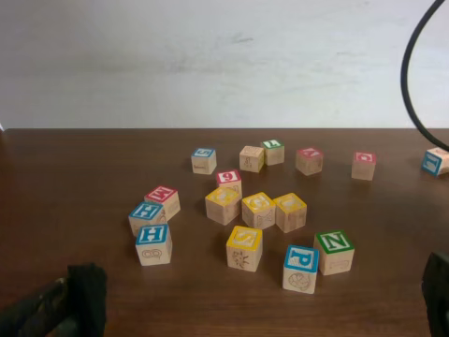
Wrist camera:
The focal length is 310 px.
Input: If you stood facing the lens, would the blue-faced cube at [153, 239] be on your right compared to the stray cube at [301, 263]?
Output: yes
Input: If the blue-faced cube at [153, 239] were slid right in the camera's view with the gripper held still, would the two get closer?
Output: yes
